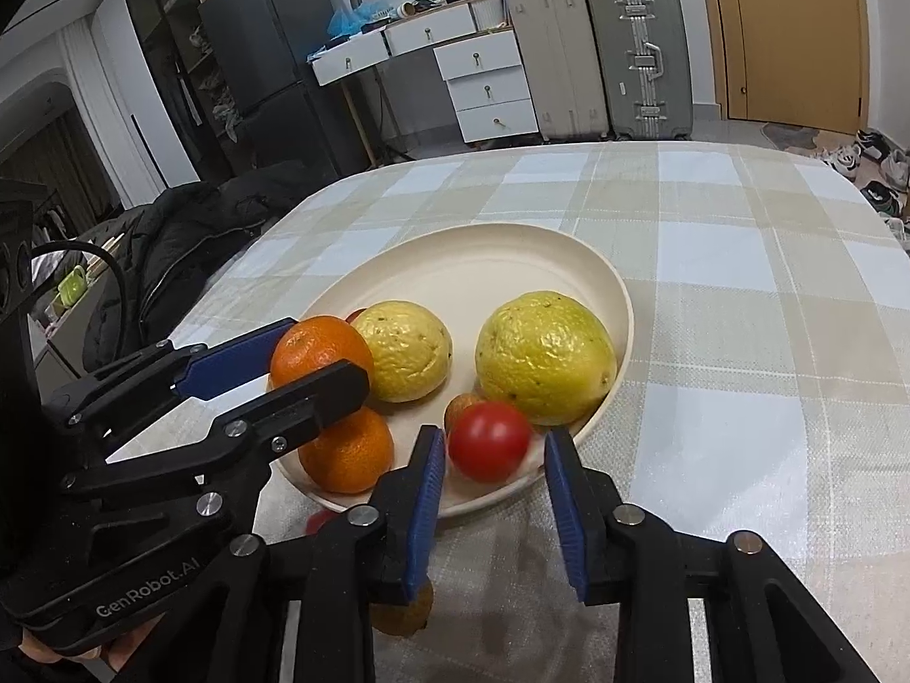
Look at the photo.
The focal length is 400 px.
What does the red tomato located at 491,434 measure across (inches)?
1.1 inches.

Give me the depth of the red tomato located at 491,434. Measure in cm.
13.6 centimeters.

